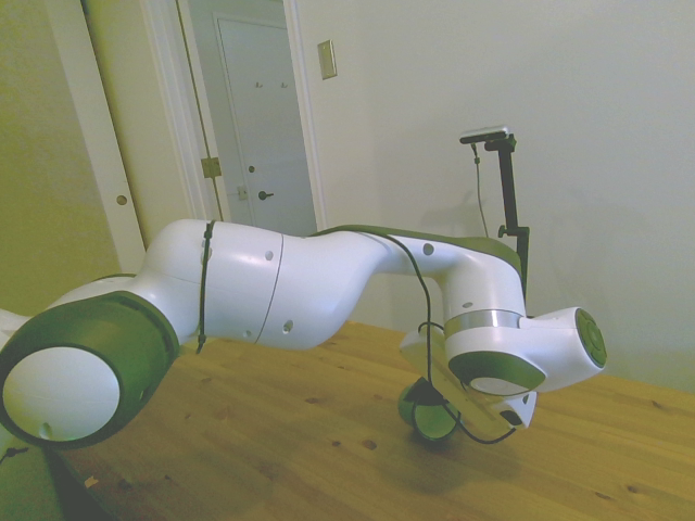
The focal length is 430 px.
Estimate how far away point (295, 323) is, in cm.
36.8
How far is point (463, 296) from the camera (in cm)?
48.5
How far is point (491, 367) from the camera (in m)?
0.443
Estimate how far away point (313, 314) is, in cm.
37.1
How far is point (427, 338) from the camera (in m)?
0.600
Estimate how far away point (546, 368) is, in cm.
46.4
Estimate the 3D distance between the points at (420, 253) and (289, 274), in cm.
17.7
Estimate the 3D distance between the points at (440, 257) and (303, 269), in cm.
18.9
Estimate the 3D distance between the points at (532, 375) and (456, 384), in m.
0.178
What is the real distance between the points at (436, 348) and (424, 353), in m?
0.026
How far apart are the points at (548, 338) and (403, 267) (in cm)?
17.0
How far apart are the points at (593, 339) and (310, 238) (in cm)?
32.2
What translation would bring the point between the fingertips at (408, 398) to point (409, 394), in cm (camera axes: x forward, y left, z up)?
-2.9, 0.2, 1.6
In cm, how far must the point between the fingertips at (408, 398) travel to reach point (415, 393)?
4.4
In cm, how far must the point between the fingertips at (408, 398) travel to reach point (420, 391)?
5.9
